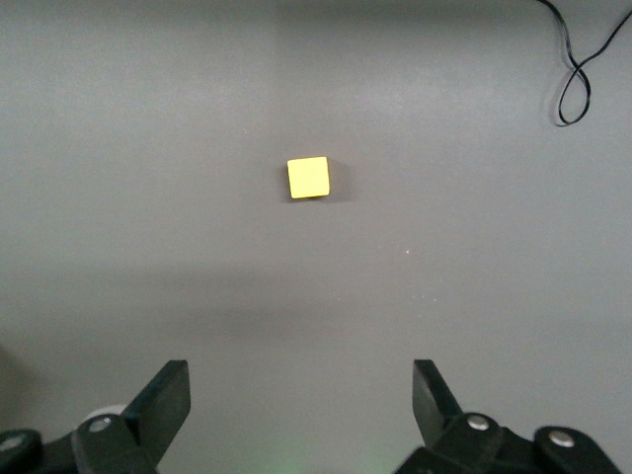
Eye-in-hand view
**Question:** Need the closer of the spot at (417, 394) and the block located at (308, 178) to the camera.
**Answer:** The spot at (417, 394) is nearer.

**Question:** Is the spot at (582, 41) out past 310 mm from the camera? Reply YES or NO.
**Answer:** YES

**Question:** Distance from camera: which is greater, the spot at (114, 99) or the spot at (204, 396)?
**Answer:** The spot at (204, 396), I'd say.

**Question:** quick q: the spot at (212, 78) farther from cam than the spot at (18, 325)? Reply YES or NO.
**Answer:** NO

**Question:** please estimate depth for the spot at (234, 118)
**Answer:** 536 mm, roughly.

